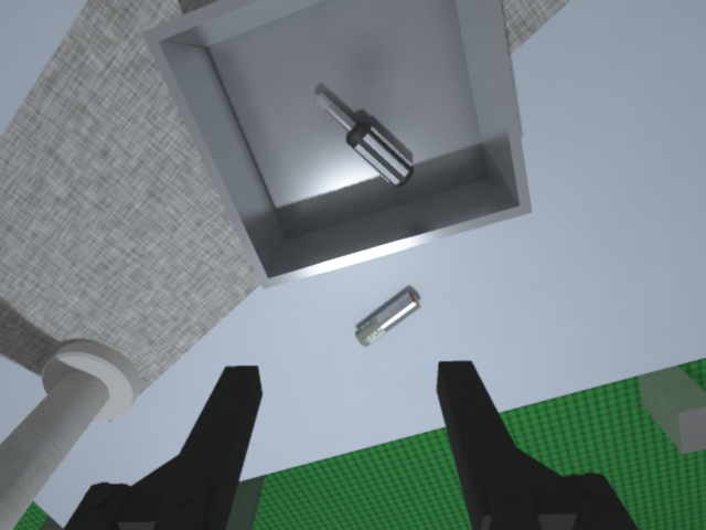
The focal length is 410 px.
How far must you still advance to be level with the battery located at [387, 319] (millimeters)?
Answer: about 227 mm
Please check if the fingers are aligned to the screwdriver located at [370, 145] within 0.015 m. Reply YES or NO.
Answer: NO
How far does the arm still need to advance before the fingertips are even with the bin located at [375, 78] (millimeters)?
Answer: about 241 mm
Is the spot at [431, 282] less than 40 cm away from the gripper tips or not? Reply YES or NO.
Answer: YES
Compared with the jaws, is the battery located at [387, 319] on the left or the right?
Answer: right
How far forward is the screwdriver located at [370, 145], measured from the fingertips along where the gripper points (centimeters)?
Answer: about 22.0 cm
